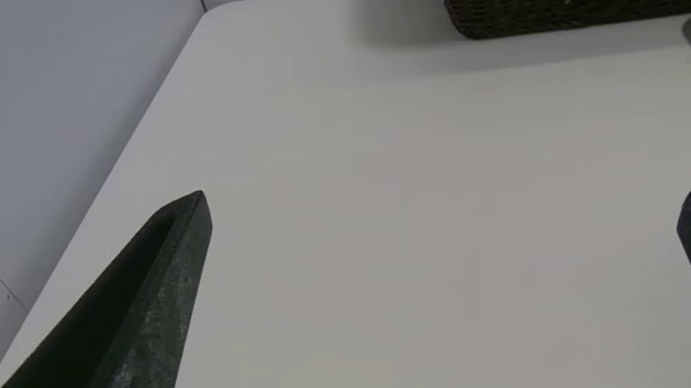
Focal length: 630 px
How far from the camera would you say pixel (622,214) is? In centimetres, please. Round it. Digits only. 32
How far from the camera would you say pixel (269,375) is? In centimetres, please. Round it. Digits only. 29
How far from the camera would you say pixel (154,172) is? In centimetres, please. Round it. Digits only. 45
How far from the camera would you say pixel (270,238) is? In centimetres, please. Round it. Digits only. 37
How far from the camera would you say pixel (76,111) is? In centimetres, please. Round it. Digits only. 46
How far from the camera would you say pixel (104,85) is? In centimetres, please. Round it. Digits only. 49
